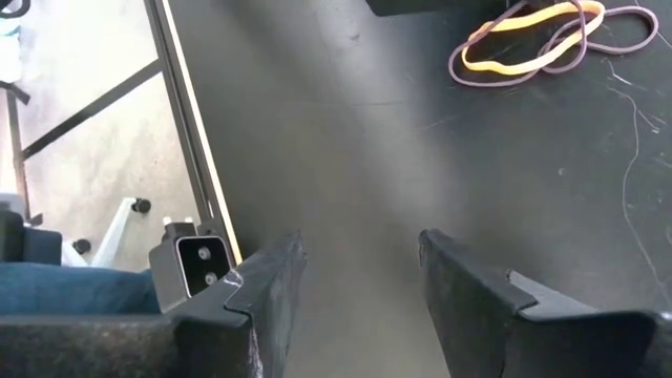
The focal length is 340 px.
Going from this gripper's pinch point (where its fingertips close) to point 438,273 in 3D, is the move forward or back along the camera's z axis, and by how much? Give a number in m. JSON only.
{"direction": "back", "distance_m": 0.021}

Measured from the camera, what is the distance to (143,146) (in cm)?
144.9

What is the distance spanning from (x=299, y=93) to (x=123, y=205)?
1.415m

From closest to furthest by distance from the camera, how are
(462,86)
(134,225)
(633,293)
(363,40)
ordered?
(633,293) → (462,86) → (363,40) → (134,225)

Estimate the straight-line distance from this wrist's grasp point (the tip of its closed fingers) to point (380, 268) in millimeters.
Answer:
114

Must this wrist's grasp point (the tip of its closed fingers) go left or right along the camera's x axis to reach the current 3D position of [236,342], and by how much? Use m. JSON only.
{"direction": "left", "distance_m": 0.026}

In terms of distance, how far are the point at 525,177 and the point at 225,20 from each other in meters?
0.267

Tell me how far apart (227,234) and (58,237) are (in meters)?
0.966

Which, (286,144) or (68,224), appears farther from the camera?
(68,224)

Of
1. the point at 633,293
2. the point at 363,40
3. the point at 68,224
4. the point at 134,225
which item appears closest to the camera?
the point at 633,293

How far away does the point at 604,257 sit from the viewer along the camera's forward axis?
0.177 metres

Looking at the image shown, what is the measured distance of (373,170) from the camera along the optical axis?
0.228 meters

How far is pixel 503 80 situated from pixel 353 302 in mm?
167

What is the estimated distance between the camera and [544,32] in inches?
7.97

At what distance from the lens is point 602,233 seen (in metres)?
0.179

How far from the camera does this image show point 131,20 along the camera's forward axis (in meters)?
1.598

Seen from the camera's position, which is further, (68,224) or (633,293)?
(68,224)

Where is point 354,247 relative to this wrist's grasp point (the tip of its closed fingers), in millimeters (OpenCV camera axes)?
(2, 20, 116)

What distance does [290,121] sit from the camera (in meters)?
0.257

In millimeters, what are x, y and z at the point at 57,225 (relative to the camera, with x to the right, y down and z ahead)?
(-1294, 174, 1577)

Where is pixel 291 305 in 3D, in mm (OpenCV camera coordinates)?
(-11, 30, 88)

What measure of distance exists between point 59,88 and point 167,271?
2.074m

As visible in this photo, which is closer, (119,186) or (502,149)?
(502,149)

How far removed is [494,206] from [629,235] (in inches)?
2.58

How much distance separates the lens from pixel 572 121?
19.1cm

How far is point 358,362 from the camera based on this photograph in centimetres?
21.4

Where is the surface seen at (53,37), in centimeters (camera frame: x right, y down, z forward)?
(-151.4, -80.7, 182.0)
